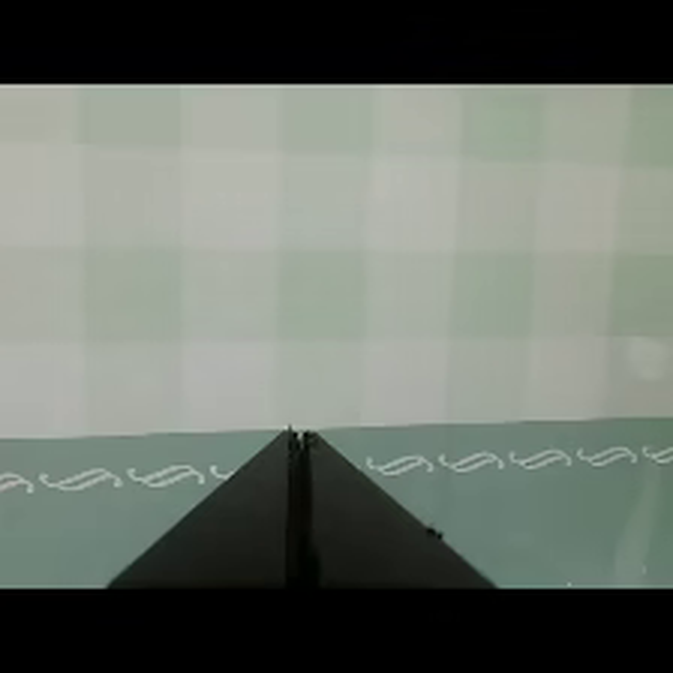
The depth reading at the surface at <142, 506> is 31 cm.
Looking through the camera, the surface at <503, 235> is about 32 cm away.
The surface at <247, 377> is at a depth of 31 cm.
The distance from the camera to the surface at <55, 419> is 30 cm.
